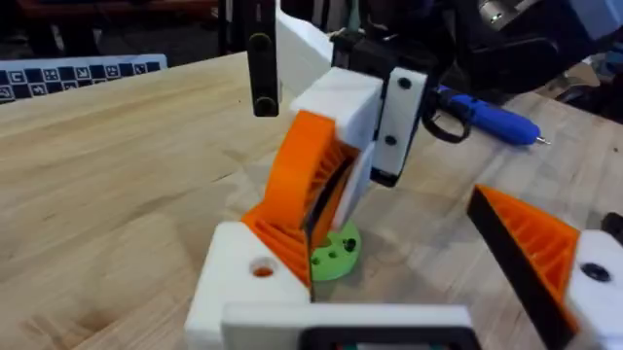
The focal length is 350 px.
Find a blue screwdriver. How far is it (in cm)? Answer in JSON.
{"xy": [504, 124], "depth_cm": 59.8}
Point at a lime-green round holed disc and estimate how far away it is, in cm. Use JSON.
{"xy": [336, 254], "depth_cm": 34.0}
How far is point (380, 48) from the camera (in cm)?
20.2
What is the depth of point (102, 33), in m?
2.983
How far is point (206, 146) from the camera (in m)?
0.483
